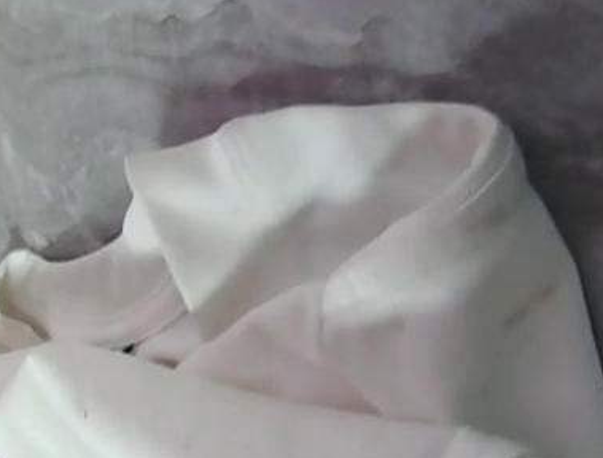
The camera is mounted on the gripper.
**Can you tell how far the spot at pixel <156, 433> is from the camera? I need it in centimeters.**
The spot at pixel <156, 433> sits about 16.5 centimeters away.

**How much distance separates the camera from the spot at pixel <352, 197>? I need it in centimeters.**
I'd estimate 13.9 centimeters.

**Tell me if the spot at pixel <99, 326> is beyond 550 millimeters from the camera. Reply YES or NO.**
NO

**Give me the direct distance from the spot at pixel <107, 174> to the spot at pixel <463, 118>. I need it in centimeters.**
About 13.4 centimeters.

